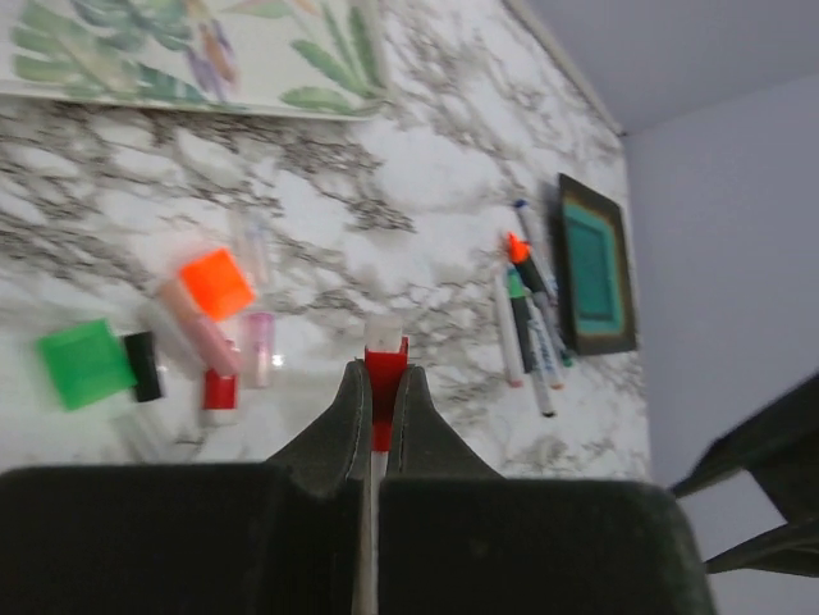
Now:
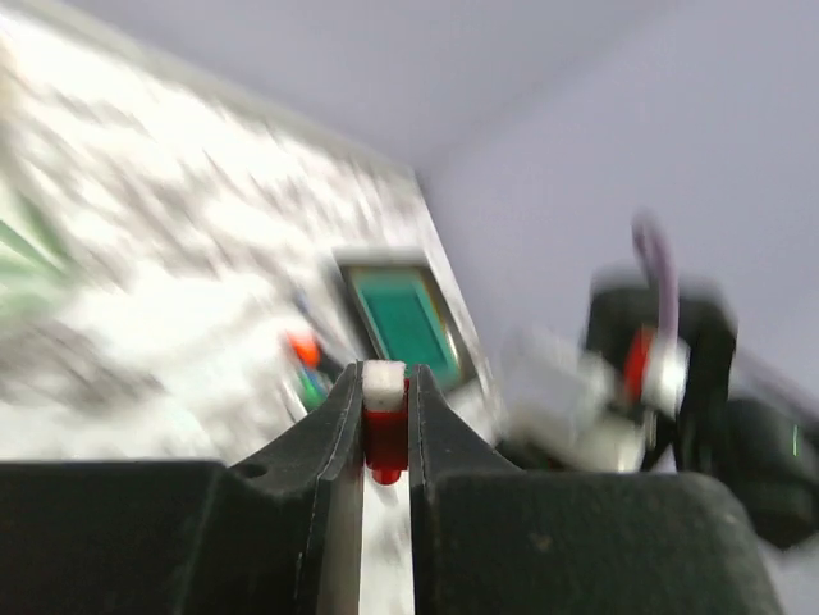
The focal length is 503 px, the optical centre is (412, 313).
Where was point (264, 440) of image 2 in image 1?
[471, 313]
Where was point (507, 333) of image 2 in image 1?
[665, 310]
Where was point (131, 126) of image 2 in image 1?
out of view
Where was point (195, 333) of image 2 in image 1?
[443, 195]
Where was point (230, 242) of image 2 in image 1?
[480, 123]
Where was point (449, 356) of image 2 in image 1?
[616, 309]
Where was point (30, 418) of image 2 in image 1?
[330, 212]
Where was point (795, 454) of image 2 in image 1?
out of view
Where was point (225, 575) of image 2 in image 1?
on the gripper
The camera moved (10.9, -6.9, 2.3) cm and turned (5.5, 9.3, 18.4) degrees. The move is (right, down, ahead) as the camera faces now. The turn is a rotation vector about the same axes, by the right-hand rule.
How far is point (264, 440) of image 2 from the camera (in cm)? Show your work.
Match in image 1: (471, 313)
Lens distortion: small
Without the rotation = (471, 313) rotated by (-5.5, -9.3, -18.4) degrees = (395, 355)
Shift in x = 395 - 264 = 131 px
Pixels from centre = 395 - 412 = -17 px
Depth = (focal length · move right - pixels from centre · move ahead) / shift = (503 · 10.9 - (-17) · 2.3) / 131 = (5482.7 - (-39.1)) / 131 = 5521.8 / 131 = 42.2 cm
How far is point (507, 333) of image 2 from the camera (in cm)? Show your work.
Match in image 1: (665, 310)
Lens distortion: small
Without the rotation = (665, 310) rotated by (-5.5, -9.3, -18.4) degrees = (565, 294)
Shift in x = 565 - 507 = 58 px
Pixels from centre = 565 - 412 = 153 px
Depth = (focal length · move right - pixels from centre · move ahead) / shift = (503 · 10.9 - 153 · 2.3) / 58 = (5482.7 - 351.9) / 58 = 5130.8 / 58 = 88.5 cm
